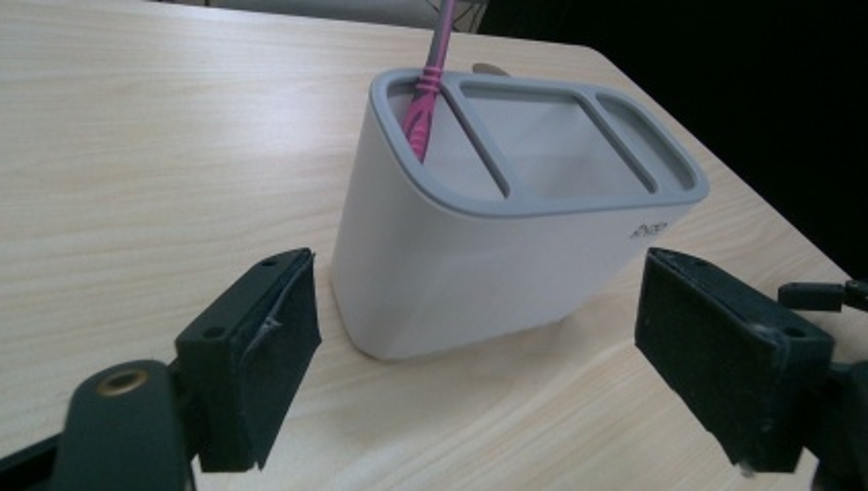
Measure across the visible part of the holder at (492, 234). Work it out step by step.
True size ≈ 12.7 cm
Edge pixels: (501, 335), (543, 81)
Size in the image = √((543 - 501)² + (335 - 81)²) = 257 px
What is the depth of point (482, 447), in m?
0.204
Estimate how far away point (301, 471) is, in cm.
17.3
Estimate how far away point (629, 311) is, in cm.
29.5
